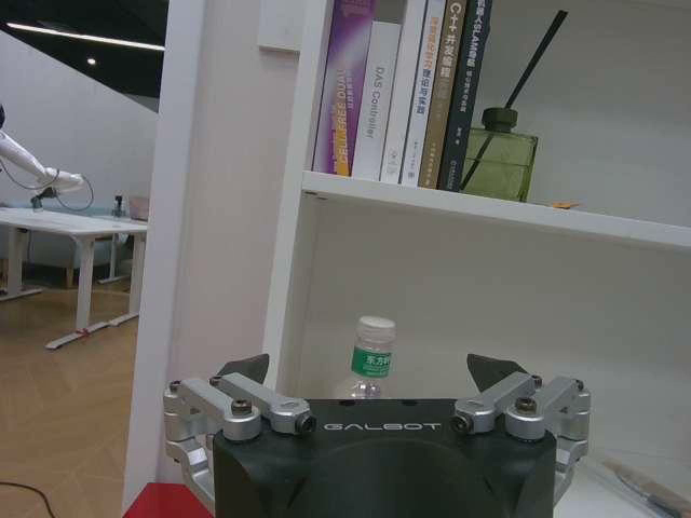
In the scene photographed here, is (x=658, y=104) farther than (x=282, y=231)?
Yes

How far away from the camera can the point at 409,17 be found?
379mm

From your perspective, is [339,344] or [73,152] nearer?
[339,344]

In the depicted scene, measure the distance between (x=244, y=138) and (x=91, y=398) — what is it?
178.6 centimetres

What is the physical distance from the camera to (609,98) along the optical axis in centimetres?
53.9

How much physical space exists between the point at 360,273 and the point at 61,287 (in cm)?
365.4

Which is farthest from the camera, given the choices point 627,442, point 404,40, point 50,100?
point 50,100

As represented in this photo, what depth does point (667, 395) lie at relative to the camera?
1.889 ft

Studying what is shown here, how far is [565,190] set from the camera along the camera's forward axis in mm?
553

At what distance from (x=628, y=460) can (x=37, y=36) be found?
6258mm

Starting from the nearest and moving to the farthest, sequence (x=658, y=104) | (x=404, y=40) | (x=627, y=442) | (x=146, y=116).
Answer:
(x=404, y=40)
(x=658, y=104)
(x=627, y=442)
(x=146, y=116)

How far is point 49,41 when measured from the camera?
4.548 m

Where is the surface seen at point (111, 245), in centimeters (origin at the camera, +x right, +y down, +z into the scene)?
(-218.4, -9.1, 377.7)

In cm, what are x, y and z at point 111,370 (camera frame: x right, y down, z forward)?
(-120.8, 62.4, 208.4)

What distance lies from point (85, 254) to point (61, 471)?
139.1 centimetres

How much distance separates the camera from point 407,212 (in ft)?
1.784

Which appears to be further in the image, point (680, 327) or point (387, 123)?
point (680, 327)

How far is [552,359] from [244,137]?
560mm

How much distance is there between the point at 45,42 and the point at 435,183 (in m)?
5.954

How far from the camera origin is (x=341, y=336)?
0.580 m

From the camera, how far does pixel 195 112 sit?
563 millimetres

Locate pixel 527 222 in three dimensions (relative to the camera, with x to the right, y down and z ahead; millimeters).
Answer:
(177, -30, 359)

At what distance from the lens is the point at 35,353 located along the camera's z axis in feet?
7.014
